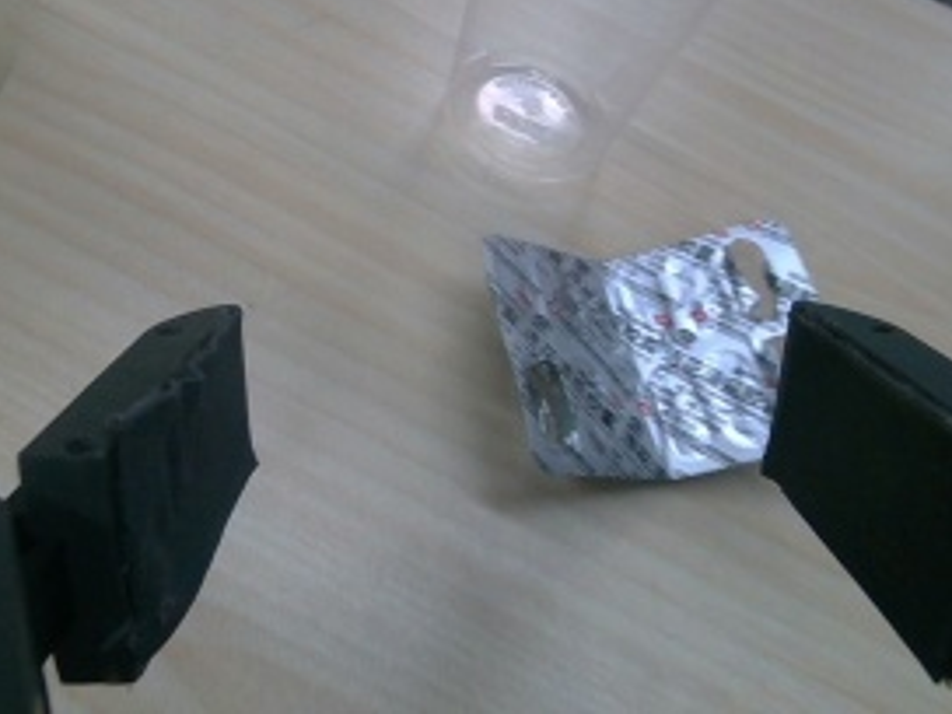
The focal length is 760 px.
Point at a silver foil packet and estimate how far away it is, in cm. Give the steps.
Location: (645, 337)
Edges: (649, 253), (663, 477)
Span in the image = sqrt((663 - 649)**2 + (477 - 253)**2) = 224 px
True span ~ 5.5 cm
Distance = focal length * true span / span in the image = 760 * 5.5 / 224 = 18.7 cm
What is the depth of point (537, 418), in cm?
16.3
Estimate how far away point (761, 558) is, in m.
0.170
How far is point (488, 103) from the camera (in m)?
0.195
